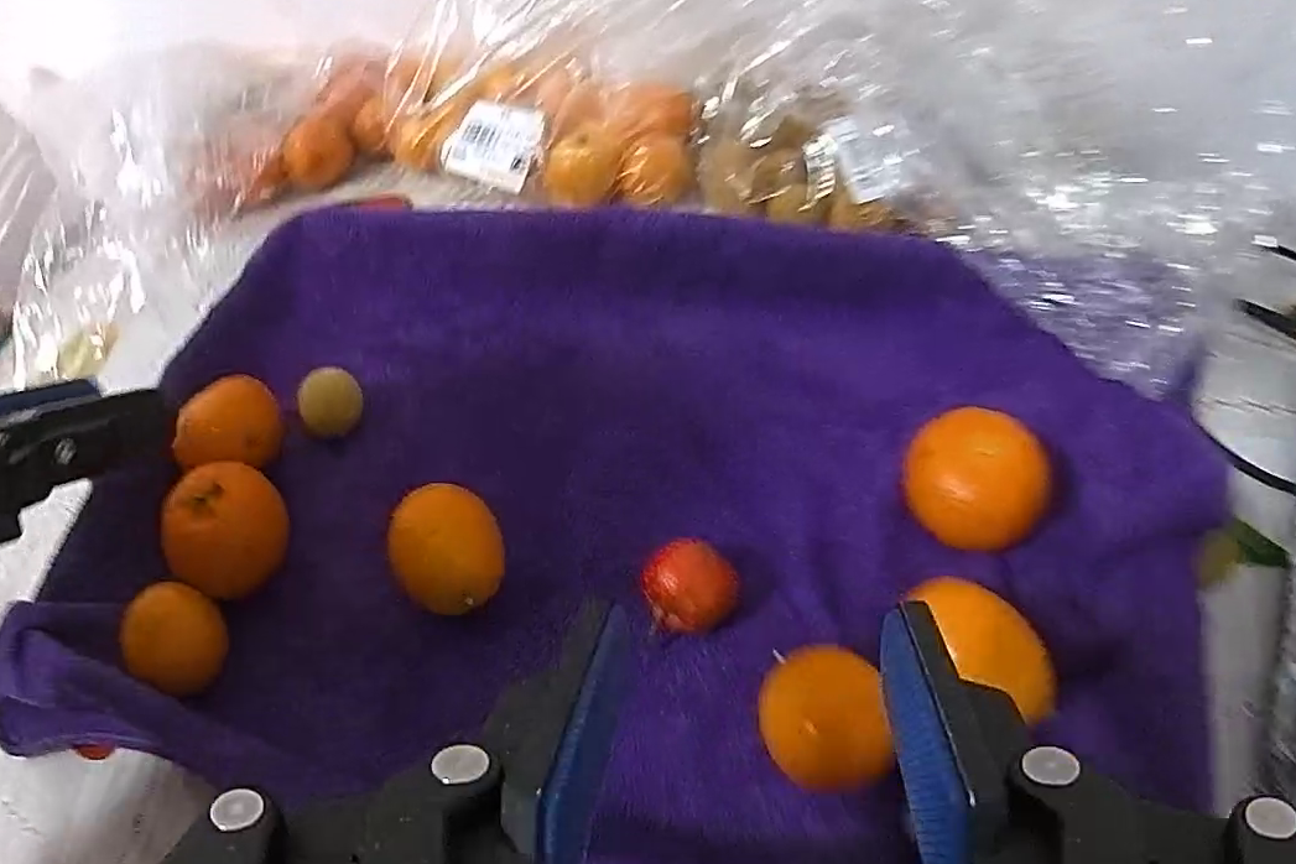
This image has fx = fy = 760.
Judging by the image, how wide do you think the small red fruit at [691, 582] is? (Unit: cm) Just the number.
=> 2.3
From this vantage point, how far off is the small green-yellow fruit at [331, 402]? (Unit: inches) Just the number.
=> 8.9
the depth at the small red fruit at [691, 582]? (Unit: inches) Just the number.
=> 7.3
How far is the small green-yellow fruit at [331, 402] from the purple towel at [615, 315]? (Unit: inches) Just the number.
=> 4.2
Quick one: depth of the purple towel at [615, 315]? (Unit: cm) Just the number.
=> 26.9
